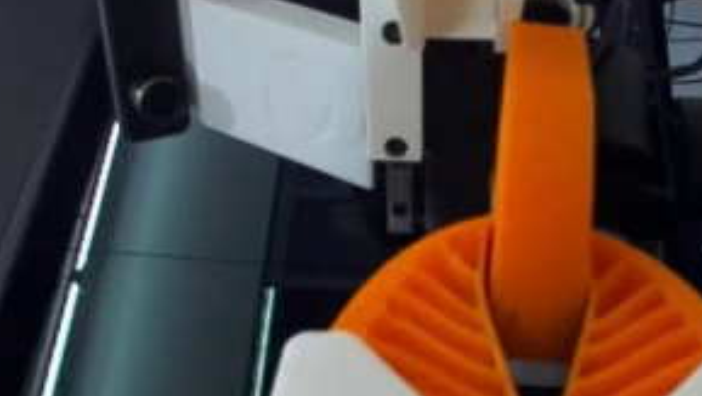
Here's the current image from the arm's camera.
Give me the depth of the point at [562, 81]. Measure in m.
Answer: about 0.162 meters
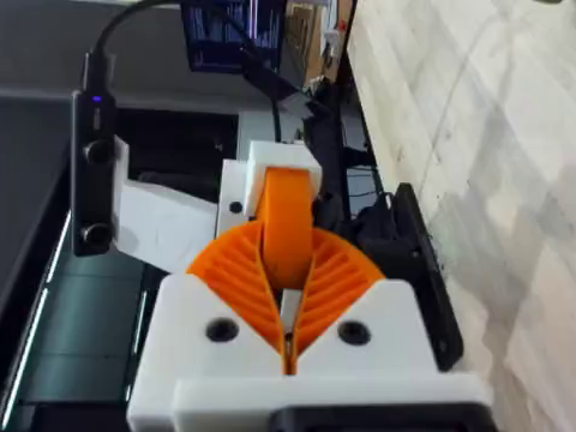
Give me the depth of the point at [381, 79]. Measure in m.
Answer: about 0.654 meters
